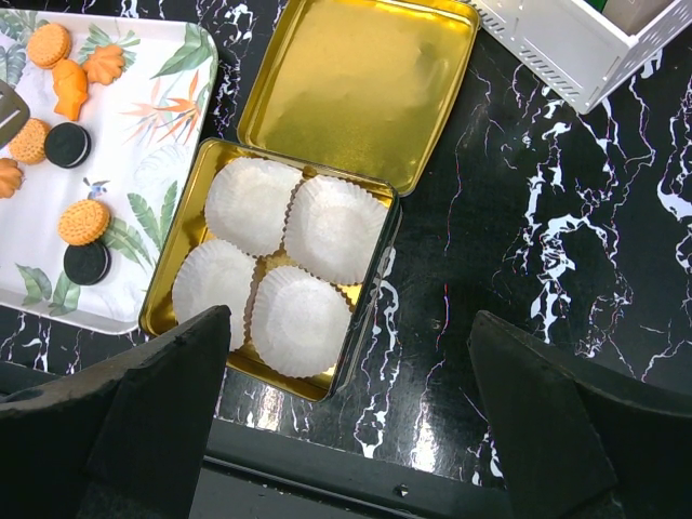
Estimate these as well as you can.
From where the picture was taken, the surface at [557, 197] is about 330 mm away.
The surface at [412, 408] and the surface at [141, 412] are 277 mm apart.
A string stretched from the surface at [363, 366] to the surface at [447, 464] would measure 98 mm.
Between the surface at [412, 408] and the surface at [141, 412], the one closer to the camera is the surface at [141, 412].
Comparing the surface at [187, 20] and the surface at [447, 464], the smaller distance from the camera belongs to the surface at [447, 464].
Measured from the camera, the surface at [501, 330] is 119 mm away.
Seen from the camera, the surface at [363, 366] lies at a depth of 348 mm.
